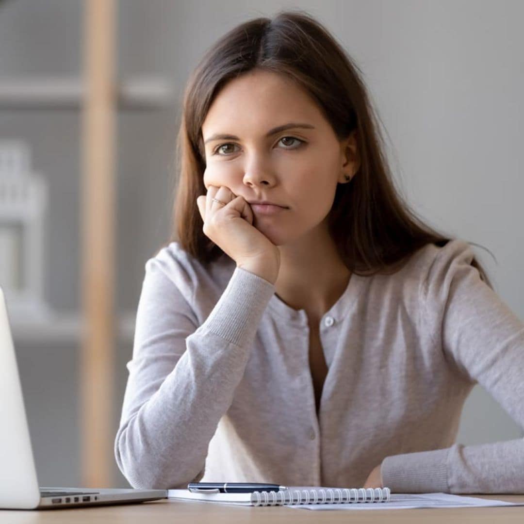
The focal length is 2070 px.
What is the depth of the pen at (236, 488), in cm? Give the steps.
Opposite edges: (187, 488), (285, 488)
Physical size across the view ≈ 8.8 cm
Apparent size = 285 − 187 = 98 px
Depth = focal length × physical size / apparent size = 2070 × 8.8 / 98 = 185.9 cm
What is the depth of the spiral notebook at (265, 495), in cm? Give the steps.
Opposite edges: (167, 495), (390, 495)
Physical size across the view ≈ 19.4 cm
Apparent size = 390 − 167 = 223 px
Depth = focal length × physical size / apparent size = 2070 × 19.4 / 223 = 180.1 cm
